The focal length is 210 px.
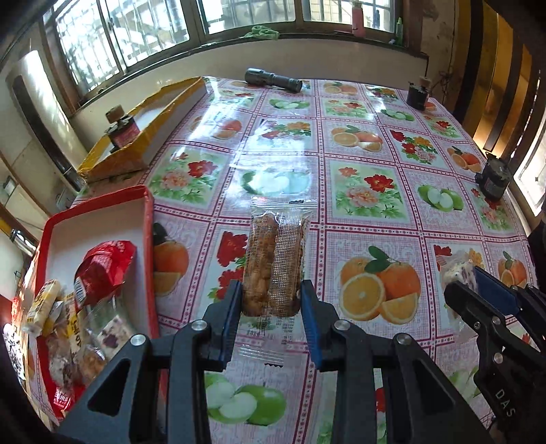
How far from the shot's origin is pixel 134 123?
28.1 cm

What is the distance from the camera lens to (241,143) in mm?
309

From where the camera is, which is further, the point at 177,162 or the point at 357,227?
the point at 177,162

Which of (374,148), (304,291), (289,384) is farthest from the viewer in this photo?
(374,148)

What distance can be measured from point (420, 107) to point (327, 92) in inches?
9.67

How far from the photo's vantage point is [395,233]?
0.669 ft

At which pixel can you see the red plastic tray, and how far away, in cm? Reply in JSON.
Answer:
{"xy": [148, 239], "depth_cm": 17.4}

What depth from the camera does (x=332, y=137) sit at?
0.997ft

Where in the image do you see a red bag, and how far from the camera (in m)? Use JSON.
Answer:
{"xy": [102, 270], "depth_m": 0.132}

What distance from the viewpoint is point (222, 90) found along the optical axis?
15.82 inches

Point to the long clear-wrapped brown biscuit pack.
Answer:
[275,263]

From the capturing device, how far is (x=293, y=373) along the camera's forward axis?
0.480ft

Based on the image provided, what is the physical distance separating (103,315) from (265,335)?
0.14m

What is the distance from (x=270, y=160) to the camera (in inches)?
11.13

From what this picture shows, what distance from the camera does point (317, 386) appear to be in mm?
137

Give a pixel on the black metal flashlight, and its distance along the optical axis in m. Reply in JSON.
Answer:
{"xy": [273, 80], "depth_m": 0.428}

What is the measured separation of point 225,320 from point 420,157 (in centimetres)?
36.1

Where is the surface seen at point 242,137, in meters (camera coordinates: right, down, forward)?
(-0.047, -0.152, 0.316)

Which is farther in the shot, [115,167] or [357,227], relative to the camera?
[115,167]

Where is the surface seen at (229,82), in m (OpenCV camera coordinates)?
(-0.109, -0.399, 0.453)

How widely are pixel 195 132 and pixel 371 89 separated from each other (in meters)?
0.46
